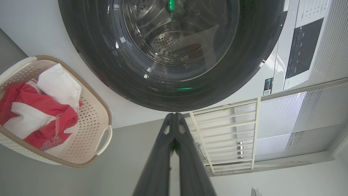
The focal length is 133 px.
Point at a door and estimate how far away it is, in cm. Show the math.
Position in the image: (89, 54)
Opposite edges: (80, 55), (269, 55)
Size in pixels = 269 - 80 = 189 px
True size ≈ 49.6 cm
Depth = focal length × true size / size in pixels = 133 × 49.6 / 189 = 34.9 cm
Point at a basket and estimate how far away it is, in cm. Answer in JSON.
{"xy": [92, 122], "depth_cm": 52.1}
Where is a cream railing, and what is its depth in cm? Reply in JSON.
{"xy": [226, 133], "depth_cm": 213.8}
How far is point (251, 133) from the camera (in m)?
2.095
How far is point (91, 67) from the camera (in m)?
0.373
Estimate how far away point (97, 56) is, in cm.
35.3
